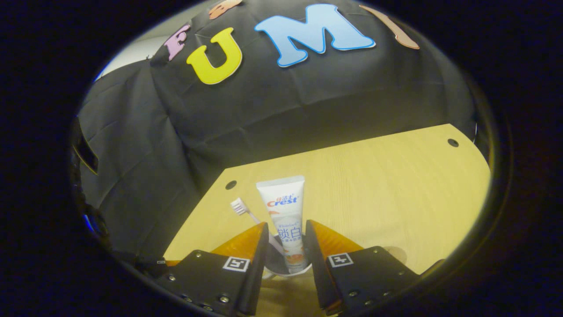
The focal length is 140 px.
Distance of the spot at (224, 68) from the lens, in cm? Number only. 45.0
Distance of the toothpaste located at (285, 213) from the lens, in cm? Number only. 10.8
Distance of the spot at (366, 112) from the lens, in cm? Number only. 40.5
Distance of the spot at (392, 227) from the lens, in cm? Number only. 16.0
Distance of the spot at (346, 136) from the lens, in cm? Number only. 48.4
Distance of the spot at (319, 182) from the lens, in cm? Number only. 36.5
